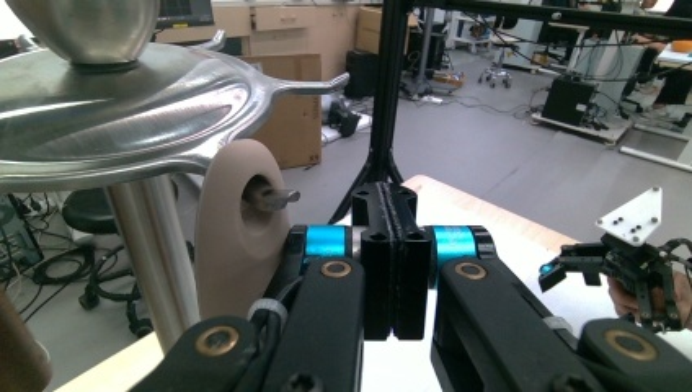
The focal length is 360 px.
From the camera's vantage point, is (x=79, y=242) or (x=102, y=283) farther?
(x=79, y=242)

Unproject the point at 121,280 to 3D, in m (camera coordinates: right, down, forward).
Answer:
(-0.809, 0.302, 1.266)

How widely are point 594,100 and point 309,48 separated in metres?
2.512

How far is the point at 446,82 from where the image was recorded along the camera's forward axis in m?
4.035

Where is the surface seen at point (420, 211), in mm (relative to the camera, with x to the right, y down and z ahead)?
(157, 33, 753)

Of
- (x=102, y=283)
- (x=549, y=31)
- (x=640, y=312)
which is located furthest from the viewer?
(x=549, y=31)

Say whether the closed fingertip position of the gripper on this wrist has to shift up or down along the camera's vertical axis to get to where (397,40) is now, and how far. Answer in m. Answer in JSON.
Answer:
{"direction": "up", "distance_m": 0.623}

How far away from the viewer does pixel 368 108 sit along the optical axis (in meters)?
3.172

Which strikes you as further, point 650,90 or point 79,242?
point 650,90

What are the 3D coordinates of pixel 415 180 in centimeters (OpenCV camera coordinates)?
(17.4, -3.9, 89.3)

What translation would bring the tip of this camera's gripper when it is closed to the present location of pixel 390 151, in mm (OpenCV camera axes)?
(195, -215, 1520)

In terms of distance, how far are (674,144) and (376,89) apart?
3.087 meters

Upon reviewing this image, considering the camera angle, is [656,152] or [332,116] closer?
[332,116]

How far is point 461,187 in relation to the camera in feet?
7.212

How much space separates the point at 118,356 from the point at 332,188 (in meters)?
1.616

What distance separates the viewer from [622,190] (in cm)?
228.1

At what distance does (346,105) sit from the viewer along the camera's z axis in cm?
283.6

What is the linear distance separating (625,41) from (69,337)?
4002 millimetres

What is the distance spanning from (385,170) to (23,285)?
4.854 ft

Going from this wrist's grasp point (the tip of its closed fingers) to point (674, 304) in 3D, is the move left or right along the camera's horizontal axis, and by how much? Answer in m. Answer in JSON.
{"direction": "right", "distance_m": 0.345}

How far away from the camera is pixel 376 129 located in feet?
5.258

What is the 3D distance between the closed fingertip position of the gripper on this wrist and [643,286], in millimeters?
442

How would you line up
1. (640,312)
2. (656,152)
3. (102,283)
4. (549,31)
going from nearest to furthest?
(640,312) → (102,283) → (656,152) → (549,31)

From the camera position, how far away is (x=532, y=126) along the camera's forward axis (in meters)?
3.182

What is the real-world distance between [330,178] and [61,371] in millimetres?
1455

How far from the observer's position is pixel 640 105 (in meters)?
3.418

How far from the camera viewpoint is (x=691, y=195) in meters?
2.298
